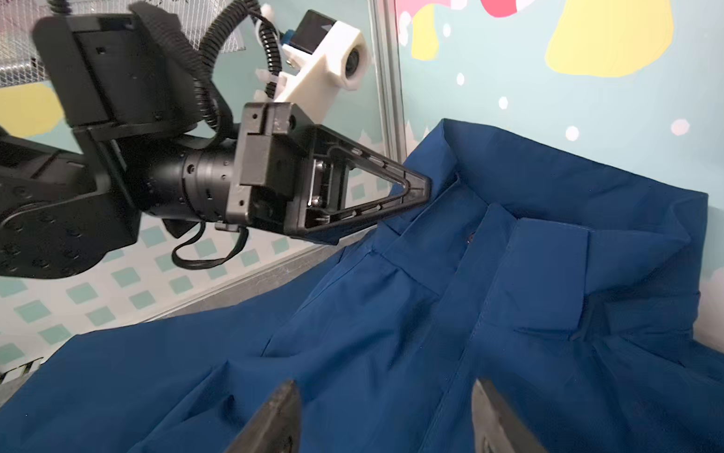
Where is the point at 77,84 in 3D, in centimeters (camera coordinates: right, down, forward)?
(-15.3, -7.2, 18.2)

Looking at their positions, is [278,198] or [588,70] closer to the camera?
[278,198]

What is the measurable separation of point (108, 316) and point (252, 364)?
420mm

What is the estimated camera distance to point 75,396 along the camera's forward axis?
31.7 centimetres

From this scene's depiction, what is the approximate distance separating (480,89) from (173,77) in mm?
364

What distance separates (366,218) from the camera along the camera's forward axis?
200 mm

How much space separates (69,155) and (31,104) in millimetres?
296

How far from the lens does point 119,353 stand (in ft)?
1.148

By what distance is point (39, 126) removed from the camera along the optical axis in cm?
42.8

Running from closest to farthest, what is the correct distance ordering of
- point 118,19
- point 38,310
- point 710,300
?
point 118,19
point 710,300
point 38,310

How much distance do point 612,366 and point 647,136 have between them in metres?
0.191

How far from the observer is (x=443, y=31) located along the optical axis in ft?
1.454

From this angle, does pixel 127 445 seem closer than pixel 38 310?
Yes

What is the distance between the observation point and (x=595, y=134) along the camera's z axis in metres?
0.300

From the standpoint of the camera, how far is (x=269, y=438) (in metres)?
0.076

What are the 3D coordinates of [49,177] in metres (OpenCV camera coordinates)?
(-0.184, -0.027, 0.201)

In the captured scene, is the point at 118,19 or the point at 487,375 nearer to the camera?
the point at 118,19

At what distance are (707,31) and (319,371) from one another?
383mm

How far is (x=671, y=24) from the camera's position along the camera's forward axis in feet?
0.741

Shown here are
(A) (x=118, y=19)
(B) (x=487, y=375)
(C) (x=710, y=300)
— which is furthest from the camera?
(C) (x=710, y=300)

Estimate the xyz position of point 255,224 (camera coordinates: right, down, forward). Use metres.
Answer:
(-0.064, -0.001, 0.196)

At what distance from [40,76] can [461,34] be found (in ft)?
1.496

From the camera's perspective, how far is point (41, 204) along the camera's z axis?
0.191 m
